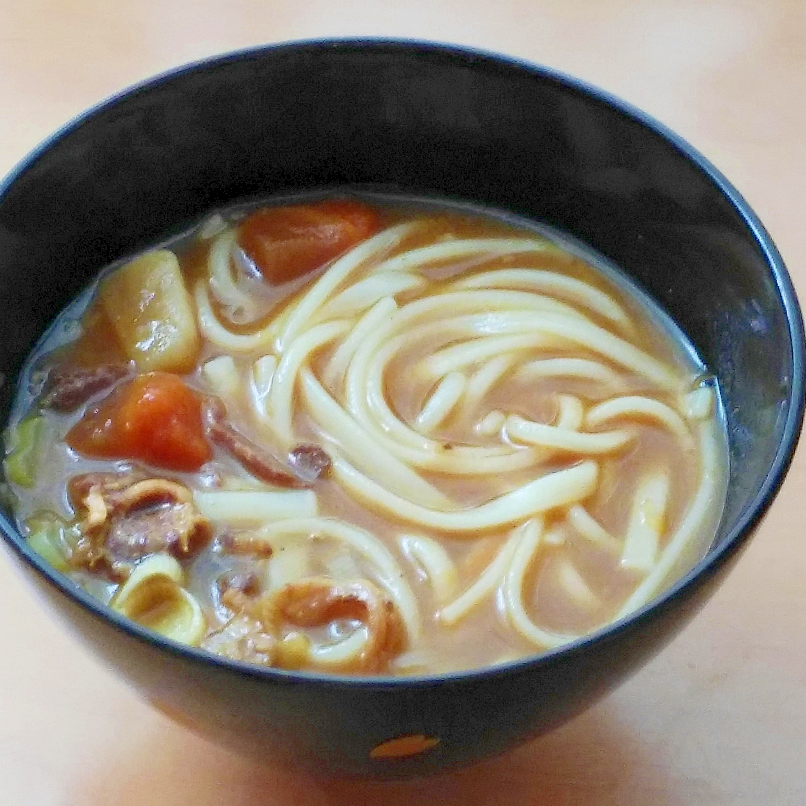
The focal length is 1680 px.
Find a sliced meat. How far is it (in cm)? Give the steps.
Pixel: (312, 614)
Edges: (225, 625), (402, 622)
Size in pixels = √((402 − 225)² + (625 − 622)²) = 177 px
Actual size ≈ 3.0 cm
Depth = focal length × actual size / size in pixels = 1680 × 3.0 / 177 = 28.5 cm
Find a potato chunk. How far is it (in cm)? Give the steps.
Pixel: (153, 313)
Edges: (133, 260), (174, 371)
Size in pixels = √((174 − 133)² + (371 − 260)²) = 118 px
Actual size ≈ 2.3 cm
Depth = focal length × actual size / size in pixels = 1680 × 2.3 / 118 = 32.7 cm
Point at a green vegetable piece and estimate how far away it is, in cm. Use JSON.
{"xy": [49, 544], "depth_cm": 28.9}
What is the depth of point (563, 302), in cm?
34.2
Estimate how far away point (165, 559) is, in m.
0.285
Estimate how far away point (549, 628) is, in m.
0.286
